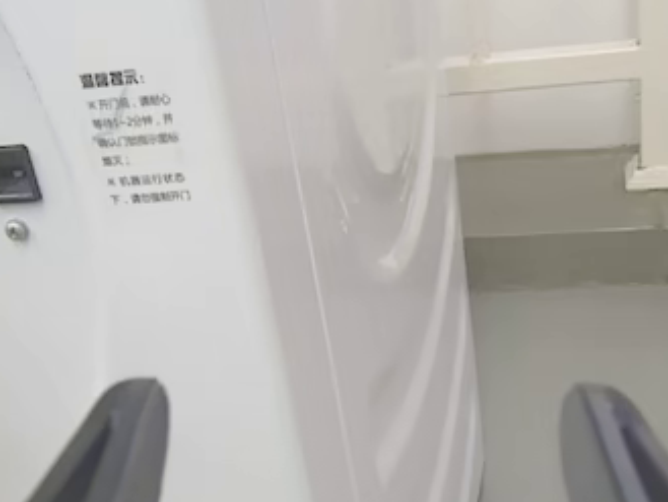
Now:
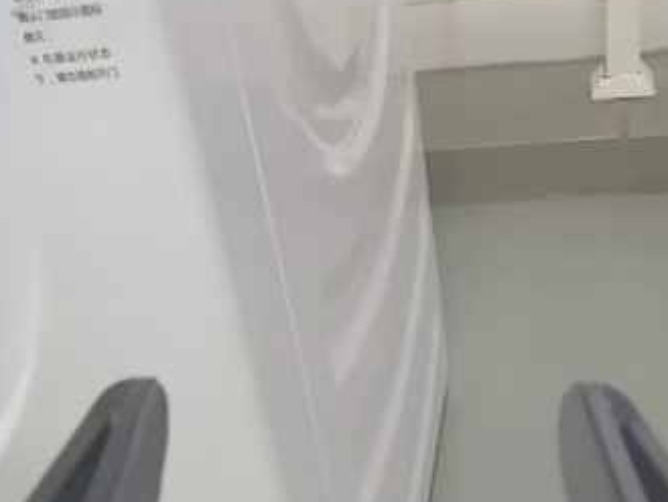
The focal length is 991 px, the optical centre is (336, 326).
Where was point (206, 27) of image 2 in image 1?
[273, 151]
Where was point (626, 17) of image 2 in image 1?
[660, 110]
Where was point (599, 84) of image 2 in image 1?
[634, 175]
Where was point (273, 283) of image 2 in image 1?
[326, 390]
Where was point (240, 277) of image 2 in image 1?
[297, 387]
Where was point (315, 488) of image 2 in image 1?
out of view
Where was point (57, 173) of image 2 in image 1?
[127, 286]
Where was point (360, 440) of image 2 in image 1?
out of view
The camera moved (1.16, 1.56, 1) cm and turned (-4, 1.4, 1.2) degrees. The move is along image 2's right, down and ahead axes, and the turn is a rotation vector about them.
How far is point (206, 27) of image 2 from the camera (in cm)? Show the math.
Match in image 1: (273, 151)
Lens distortion: small
With the camera's turn undone = (273, 151) rotated by (4, -1.4, -1.2) degrees = (243, 80)
Disparity in y = 80 − 27 = 53 px
Pixels from centre = 80 − 326 = -246 px
Depth = (focal length × move down − pixels from centre × move ahead) / disparity = (991 × 1.56 − (-246) × 1) / 53 = (1545.96 − (-246)) / 53 = 1791.96 / 53 = 33.8 cm
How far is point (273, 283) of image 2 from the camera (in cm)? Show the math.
Match in image 1: (326, 390)
Lens distortion: small
With the camera's turn undone = (326, 390) rotated by (4, -1.4, -1.2) degrees = (302, 321)
Disparity in y = 321 − 283 = 38 px
Pixels from centre = 321 − 326 = -5 px
Depth = (focal length × move down − pixels from centre × move ahead) / disparity = (991 × 1.56 − (-5) × 1) / 38 = (1545.96 − (-5)) / 38 = 1550.96 / 38 = 40.8 cm
